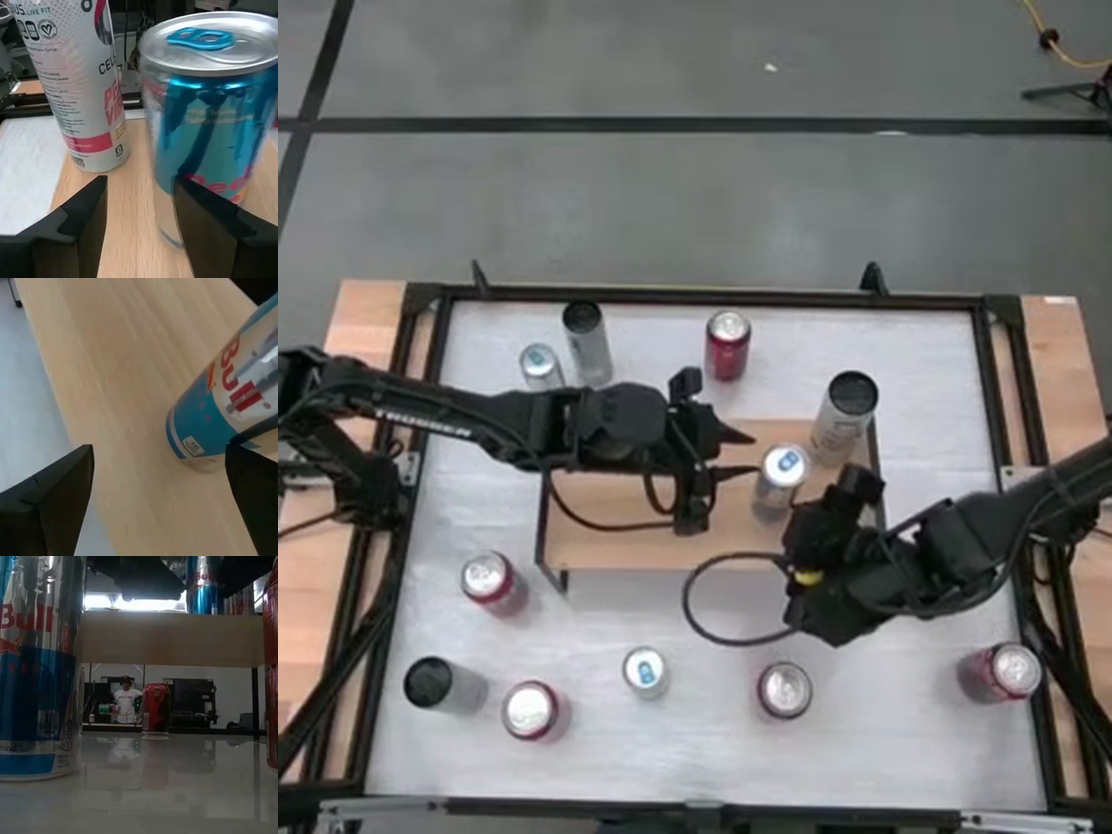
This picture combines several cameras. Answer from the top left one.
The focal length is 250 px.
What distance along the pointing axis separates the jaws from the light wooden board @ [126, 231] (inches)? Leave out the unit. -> 2.0
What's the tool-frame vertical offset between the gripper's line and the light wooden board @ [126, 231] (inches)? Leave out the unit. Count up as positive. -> -2.6
